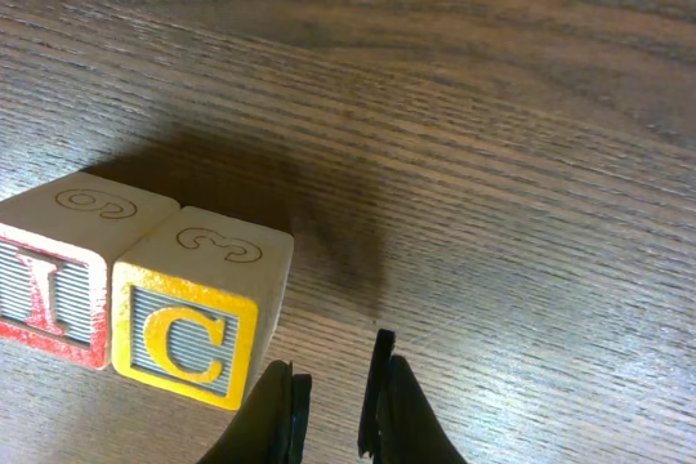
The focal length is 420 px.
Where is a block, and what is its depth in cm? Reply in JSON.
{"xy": [52, 236], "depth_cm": 8.0}
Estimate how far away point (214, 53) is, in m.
0.088
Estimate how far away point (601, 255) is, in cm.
9.1
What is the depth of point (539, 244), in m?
0.092
